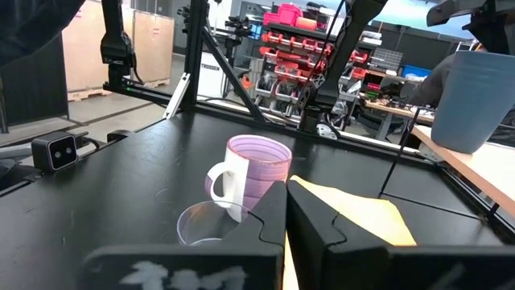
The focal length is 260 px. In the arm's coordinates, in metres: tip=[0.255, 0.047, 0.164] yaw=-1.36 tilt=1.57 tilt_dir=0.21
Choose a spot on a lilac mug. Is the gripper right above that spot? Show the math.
Lilac mug: pixel (254, 166)
Where the gripper would land: below the image
Gap right in the image: about -0.002 m
Gap up in the image: about 0.183 m
Image right, in the arm's axes = (cos(yaw), sin(yaw)) = (cos(-1.36), sin(-1.36)) = (0.209, -0.978)
Image up, in the arm's axes = (-sin(yaw), cos(yaw)) = (0.978, 0.209)
Move = gap right * image right + gap up * image up = -0.002 * (0.209, -0.978) + 0.183 * (0.978, 0.209) = (0.179, 0.040) m
New position = tip + move = (0.255, 0.047) + (0.179, 0.040) = (0.434, 0.087) m
Length of the move = sqrt(0.179^2 + 0.040^2) = 0.183 m
Lined up (within 0.02 m)? 0.183 >= 0.02, so no
